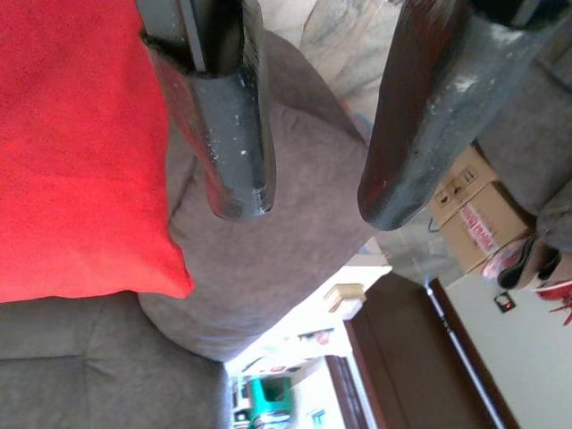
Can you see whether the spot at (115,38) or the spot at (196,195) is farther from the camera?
The spot at (196,195)
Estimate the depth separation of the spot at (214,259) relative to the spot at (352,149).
3.4 in
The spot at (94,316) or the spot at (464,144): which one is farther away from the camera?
The spot at (94,316)
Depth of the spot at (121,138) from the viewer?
11.0 in
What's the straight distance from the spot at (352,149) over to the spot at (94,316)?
22.9 in
